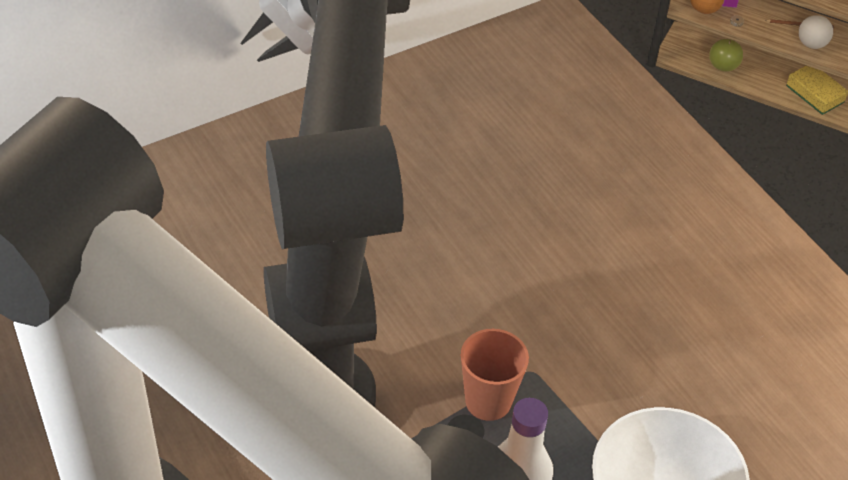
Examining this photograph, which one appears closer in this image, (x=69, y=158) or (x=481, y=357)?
(x=69, y=158)

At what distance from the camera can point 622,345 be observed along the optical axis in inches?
61.96

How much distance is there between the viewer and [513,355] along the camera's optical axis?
58.49 inches

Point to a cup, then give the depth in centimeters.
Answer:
[493, 365], 151.0 centimeters

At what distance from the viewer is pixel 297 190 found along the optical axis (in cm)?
108.3

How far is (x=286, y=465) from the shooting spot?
2.991ft

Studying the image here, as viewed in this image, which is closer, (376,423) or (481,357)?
(376,423)

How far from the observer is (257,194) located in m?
1.693

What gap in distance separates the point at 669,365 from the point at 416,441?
64.6 centimetres

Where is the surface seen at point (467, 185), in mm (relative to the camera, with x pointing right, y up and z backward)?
(52, 66, -1718)

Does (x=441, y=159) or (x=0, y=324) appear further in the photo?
(x=441, y=159)

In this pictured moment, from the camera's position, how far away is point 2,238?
84.5 cm

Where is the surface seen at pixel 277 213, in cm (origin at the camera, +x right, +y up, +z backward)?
(-11.5, 2.1, -112.3)

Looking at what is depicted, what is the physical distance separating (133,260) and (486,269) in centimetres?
78.9

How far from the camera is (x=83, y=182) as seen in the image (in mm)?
879

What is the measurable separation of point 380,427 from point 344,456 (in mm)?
34

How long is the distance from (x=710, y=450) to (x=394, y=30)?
691mm

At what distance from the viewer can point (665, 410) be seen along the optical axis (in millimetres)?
1472
